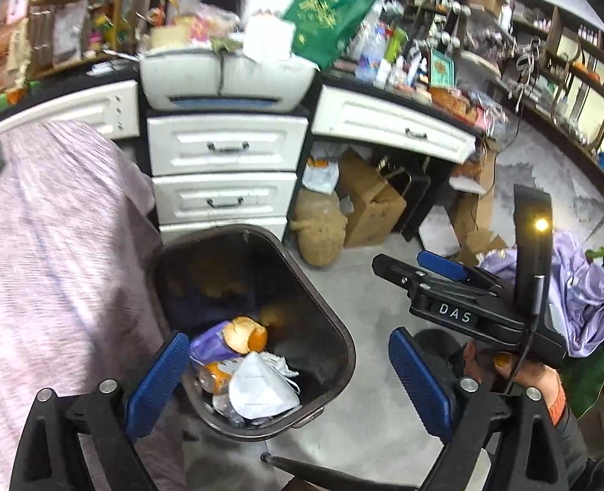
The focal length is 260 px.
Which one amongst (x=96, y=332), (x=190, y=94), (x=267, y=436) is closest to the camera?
(x=96, y=332)

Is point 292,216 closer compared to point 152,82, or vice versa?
point 152,82

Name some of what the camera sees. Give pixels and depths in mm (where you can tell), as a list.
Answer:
- grey floor (374, 280)
- cluttered tabletop (395, 83): 799 mm

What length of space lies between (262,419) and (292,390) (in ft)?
0.294

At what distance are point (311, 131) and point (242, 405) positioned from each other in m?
0.697

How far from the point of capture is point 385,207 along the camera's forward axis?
1.096 meters

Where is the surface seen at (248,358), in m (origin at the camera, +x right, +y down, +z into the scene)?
(-0.091, 0.196, 0.420)

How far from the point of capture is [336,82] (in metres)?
0.608

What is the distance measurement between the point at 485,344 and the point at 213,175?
0.721m

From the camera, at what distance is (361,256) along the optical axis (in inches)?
47.77

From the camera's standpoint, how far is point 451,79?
936 millimetres

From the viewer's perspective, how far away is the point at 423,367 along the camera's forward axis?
7.8cm

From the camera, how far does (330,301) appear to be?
0.996m

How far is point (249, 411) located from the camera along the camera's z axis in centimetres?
36.4

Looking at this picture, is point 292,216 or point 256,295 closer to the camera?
point 256,295

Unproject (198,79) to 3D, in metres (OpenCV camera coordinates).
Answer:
(-0.222, -0.370, 0.460)

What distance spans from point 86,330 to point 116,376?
0.041m

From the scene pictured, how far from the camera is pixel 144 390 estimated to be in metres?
0.063
